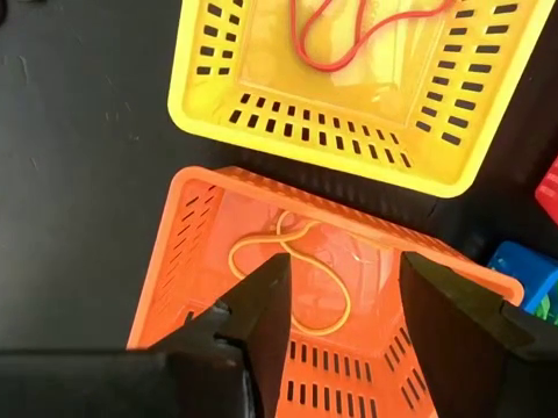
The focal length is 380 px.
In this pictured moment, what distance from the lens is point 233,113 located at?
15.0 cm

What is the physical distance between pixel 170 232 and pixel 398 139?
0.357 ft

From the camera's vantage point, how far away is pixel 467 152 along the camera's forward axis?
0.14m

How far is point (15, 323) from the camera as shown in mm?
234

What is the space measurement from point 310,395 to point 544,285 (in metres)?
0.13

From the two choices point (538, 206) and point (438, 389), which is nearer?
point (438, 389)

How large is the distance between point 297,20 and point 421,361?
5.77 inches

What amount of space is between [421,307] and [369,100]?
0.12 meters

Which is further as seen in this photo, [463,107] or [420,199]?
[420,199]

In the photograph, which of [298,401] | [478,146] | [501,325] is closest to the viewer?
[501,325]

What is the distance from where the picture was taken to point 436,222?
0.670ft

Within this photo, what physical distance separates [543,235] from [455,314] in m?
0.18

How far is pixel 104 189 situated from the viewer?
20.3cm

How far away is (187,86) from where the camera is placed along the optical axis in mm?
130

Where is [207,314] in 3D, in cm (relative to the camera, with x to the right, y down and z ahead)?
(-1.3, 2.0, 7.2)

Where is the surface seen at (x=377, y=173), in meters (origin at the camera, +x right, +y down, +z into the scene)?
(0.036, -0.013, 0.137)

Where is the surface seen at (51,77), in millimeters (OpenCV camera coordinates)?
(-107, -62, 184)

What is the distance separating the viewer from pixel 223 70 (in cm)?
15.9

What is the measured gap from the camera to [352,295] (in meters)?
0.22

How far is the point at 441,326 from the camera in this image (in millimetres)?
76

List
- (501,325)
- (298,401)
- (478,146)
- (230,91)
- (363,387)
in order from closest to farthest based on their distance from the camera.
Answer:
(501,325), (478,146), (230,91), (298,401), (363,387)

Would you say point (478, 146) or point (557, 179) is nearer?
point (478, 146)

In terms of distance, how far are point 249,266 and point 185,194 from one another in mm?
80
